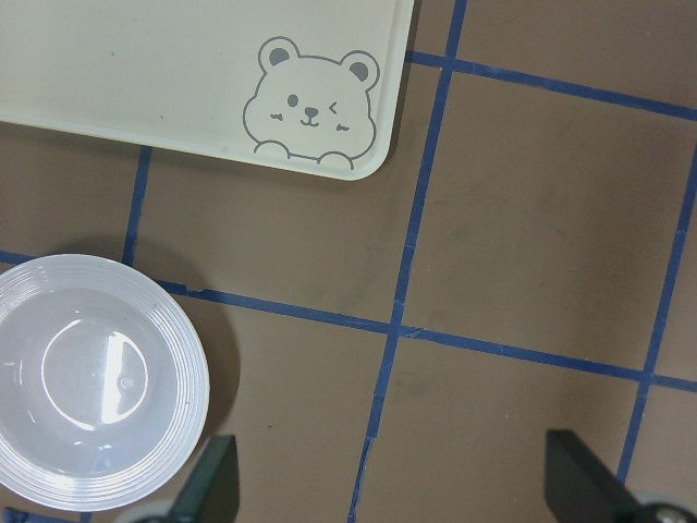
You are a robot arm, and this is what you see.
Operator: Hey, is the plate at x=105, y=371 within 50 centimetres of your fingertips right now?
Robot: Yes.
